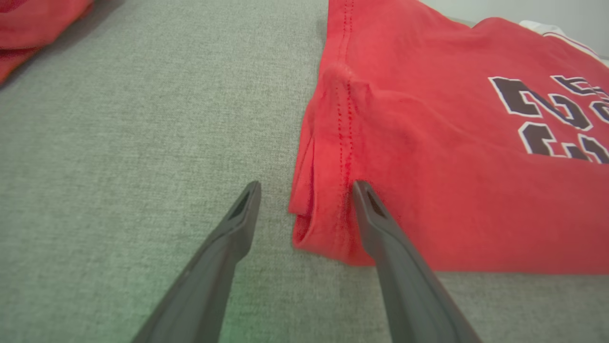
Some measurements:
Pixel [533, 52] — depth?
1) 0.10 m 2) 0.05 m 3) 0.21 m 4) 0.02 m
3

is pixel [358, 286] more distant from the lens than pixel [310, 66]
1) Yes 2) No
2

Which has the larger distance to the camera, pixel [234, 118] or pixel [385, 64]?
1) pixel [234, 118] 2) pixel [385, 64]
2

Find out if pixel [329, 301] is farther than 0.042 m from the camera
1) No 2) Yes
2

